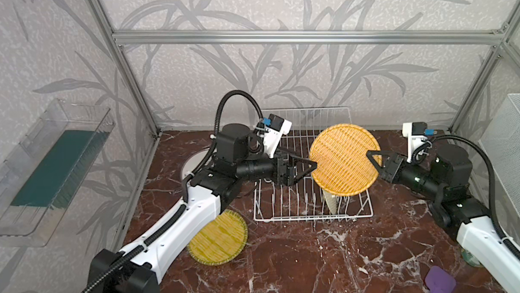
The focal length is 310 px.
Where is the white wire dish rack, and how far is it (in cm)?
(308, 203), 102.8 cm
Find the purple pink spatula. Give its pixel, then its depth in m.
(438, 283), 0.856 m
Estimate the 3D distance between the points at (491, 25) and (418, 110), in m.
0.37
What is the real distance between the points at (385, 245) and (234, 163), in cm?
56.1
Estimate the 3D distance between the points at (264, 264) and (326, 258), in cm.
17.9
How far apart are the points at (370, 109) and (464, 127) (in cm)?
37.3
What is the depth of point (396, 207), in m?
1.02
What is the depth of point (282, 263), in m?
0.90
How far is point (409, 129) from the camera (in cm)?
69.9
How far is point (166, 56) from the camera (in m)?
1.03
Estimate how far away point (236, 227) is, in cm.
95.7
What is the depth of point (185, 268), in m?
0.89
